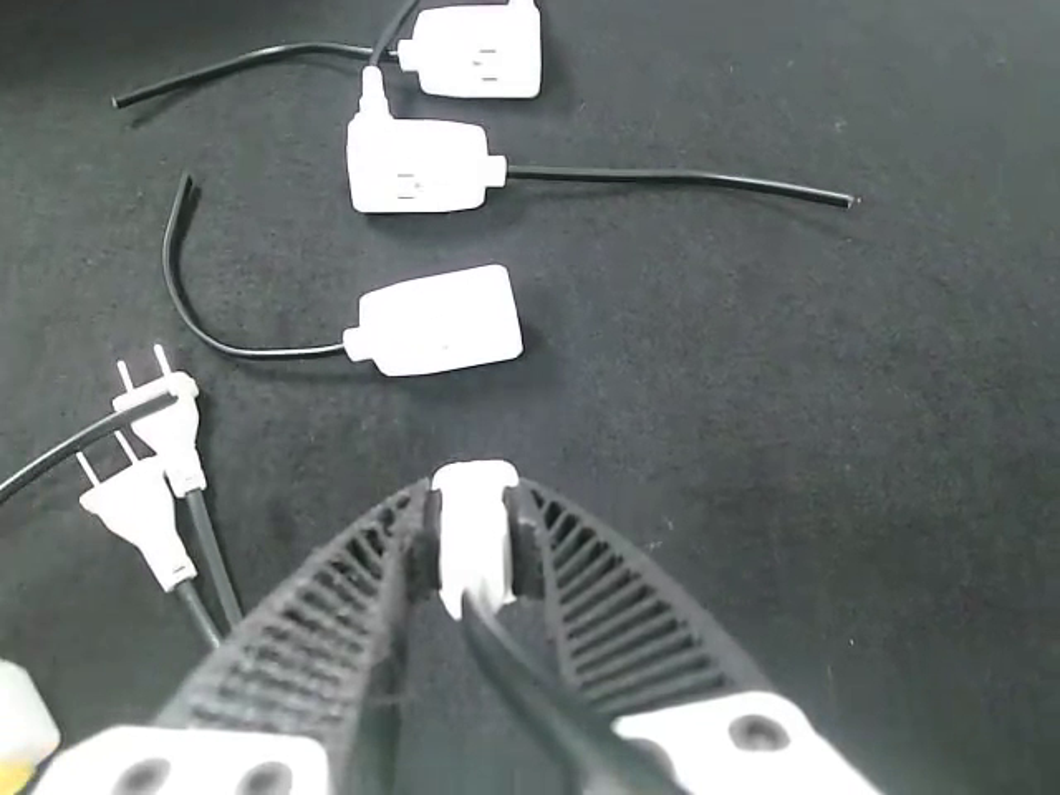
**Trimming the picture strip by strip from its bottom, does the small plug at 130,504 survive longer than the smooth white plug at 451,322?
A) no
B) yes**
A) no

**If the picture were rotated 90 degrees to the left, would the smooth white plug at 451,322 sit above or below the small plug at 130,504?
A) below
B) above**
B) above

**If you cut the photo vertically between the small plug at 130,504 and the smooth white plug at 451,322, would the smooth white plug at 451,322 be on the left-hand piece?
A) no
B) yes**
A) no

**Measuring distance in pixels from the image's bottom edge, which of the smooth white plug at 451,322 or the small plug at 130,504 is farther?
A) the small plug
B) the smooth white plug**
B) the smooth white plug

